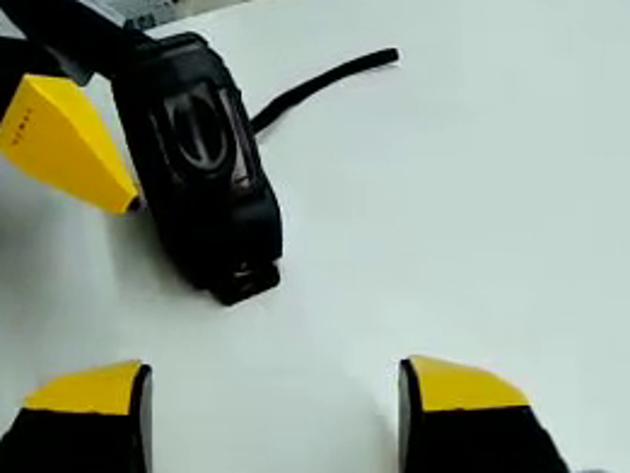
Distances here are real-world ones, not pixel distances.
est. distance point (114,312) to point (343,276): 9.2 centimeters
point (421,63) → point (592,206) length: 18.7 centimeters
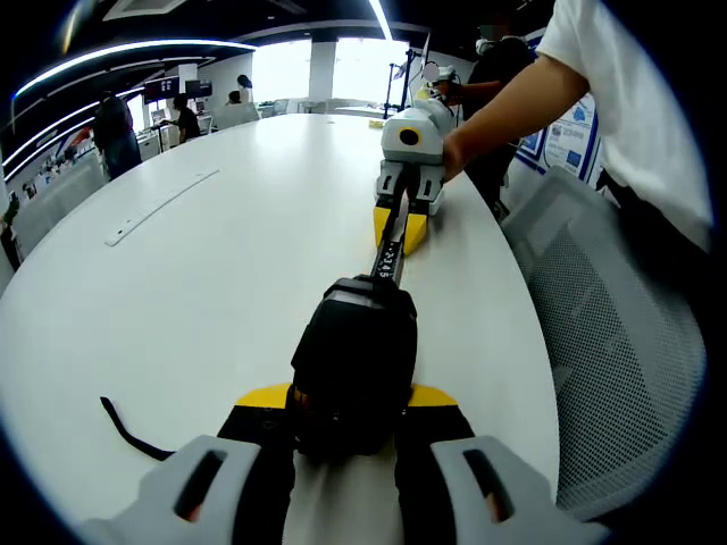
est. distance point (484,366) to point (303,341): 15.3 centimeters
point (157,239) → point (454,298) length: 37.2 centimeters
